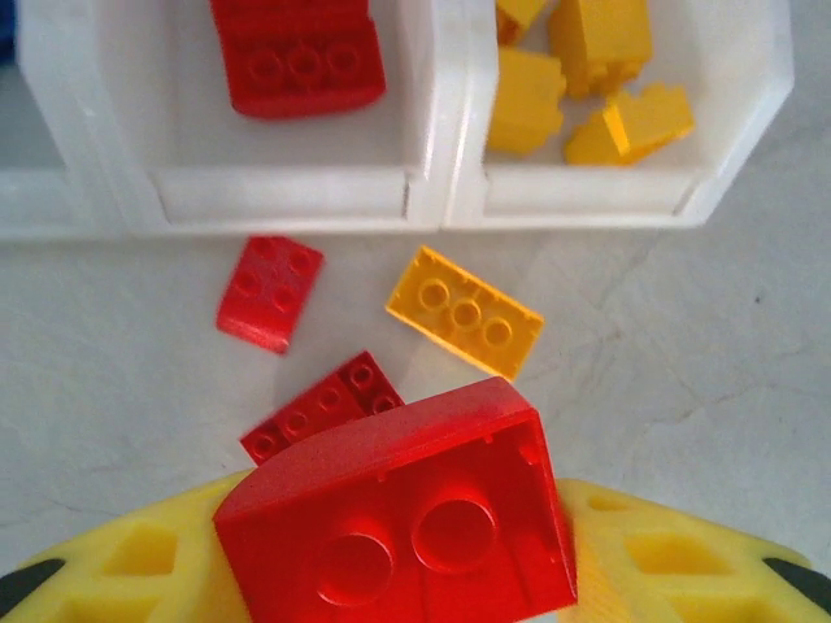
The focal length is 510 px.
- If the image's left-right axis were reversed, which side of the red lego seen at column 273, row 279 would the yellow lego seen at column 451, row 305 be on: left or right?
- Left.
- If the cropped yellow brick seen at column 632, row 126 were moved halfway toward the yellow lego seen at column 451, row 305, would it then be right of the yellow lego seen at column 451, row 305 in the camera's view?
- Yes.
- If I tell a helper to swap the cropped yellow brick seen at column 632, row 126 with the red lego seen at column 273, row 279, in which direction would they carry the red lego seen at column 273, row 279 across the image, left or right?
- Right.
